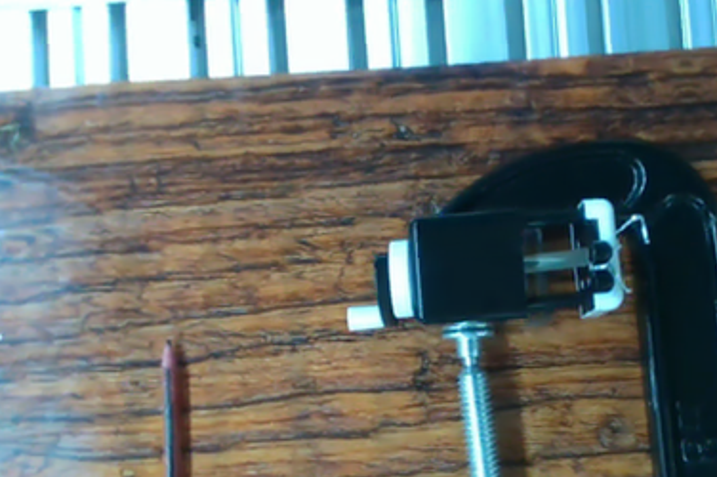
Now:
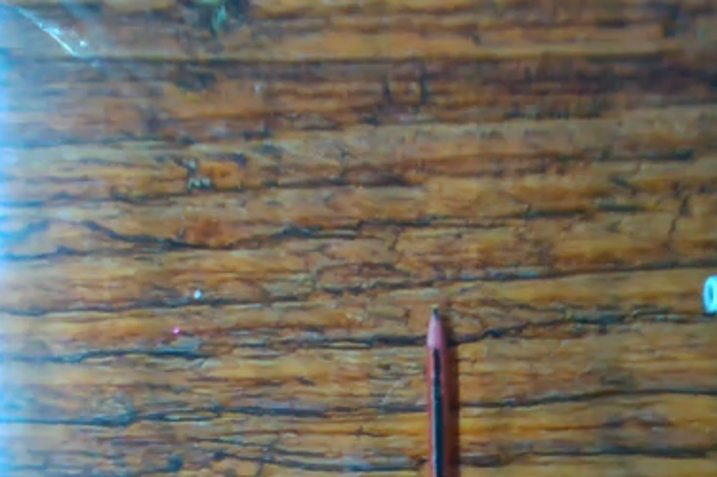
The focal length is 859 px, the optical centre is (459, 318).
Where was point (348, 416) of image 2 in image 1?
[108, 421]
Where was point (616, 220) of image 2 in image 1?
[301, 270]
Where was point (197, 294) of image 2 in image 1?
[0, 337]
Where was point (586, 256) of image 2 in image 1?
[280, 296]
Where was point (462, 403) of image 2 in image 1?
[192, 407]
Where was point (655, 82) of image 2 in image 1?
[325, 171]
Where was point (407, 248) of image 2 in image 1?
[150, 297]
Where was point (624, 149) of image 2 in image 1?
[305, 219]
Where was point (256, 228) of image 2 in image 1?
[41, 287]
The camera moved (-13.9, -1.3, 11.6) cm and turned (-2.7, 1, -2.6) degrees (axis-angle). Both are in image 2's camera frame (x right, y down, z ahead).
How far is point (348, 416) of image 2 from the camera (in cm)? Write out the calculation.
Match in image 1: (108, 421)
Lens distortion: small
With the camera's turn undone = (108, 421) rotated by (2.7, -1, 2.6) degrees = (88, 364)
Disparity in x = 88 − 348 = -260 px
Pixels from centre = 88 − 459 = -371 px
Depth = (focal length × move right − pixels from centre × move ahead) / disparity = (859 × (-13.9) − (-371) × 11.6) / (-260) = (-11940.1 − (-4303.6)) / (-260) = -7636.5 / (-260) = 29.4 cm
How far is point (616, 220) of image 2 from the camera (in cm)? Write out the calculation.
Match in image 1: (301, 270)
Lens distortion: small
With the camera's turn undone = (301, 270) rotated by (2.7, -1, 2.6) degrees = (288, 222)
Disparity in x = 288 − 616 = -328 px
Pixels from centre = 288 − 459 = -171 px
Depth = (focal length × move right − pixels from centre × move ahead) / disparity = (859 × (-13.9) − (-171) × 11.6) / (-328) = (-11940.1 − (-1983.6)) / (-328) = -9956.5 / (-328) = 30.4 cm
